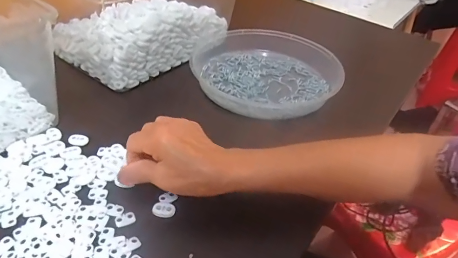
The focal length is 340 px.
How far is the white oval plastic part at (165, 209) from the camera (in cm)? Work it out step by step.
Edge pixels: (152, 208), (175, 211)
Real size ≈ 2.4 cm
Size in pixels = √((175 − 152)² + (211 − 208)²) = 23 px
Depth = focal length × real size ÷ size in pixels = 340 × 2.4 ÷ 23 = 35.5 cm
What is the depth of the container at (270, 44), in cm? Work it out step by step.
Edge pixels: (189, 64), (344, 81)
Real size ≈ 25.1 cm
Size in pixels = √((344 − 189)² + (81 − 64)²) = 156 px
Depth = focal length × real size ÷ size in pixels = 340 × 25.1 ÷ 156 = 54.7 cm
